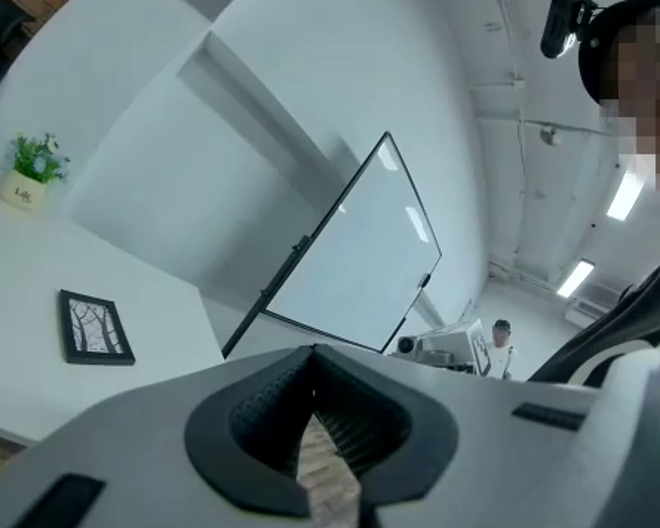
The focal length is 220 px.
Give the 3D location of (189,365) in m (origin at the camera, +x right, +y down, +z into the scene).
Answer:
(-0.273, 0.210, 0.381)

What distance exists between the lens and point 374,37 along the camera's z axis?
29.34 inches

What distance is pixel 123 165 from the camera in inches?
20.36

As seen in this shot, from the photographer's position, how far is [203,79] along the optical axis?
0.558 meters

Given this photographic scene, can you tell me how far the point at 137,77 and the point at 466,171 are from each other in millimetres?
2286

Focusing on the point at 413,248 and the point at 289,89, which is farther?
the point at 413,248

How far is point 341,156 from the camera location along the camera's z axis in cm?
88.8

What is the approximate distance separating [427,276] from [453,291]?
1.326m

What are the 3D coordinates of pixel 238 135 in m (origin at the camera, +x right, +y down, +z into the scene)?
(-0.348, -0.489, 0.724)

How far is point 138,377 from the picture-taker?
0.266m

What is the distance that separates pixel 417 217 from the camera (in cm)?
118.6

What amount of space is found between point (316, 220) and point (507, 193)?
243.5 cm

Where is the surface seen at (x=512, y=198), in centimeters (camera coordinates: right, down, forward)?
(214.0, -70.4, 217.3)

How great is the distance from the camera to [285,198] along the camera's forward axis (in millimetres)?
959

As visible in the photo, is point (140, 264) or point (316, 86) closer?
point (140, 264)

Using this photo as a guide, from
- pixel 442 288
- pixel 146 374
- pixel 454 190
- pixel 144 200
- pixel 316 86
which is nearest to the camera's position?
pixel 146 374

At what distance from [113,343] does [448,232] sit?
7.267 ft

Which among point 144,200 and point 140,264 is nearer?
point 140,264

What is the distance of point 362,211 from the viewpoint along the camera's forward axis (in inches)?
35.09

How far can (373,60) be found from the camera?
0.793 metres

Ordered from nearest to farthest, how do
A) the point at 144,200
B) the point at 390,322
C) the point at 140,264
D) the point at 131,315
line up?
the point at 131,315, the point at 140,264, the point at 144,200, the point at 390,322

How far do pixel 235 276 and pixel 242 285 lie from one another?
0.063m

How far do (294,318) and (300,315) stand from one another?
0.090 ft
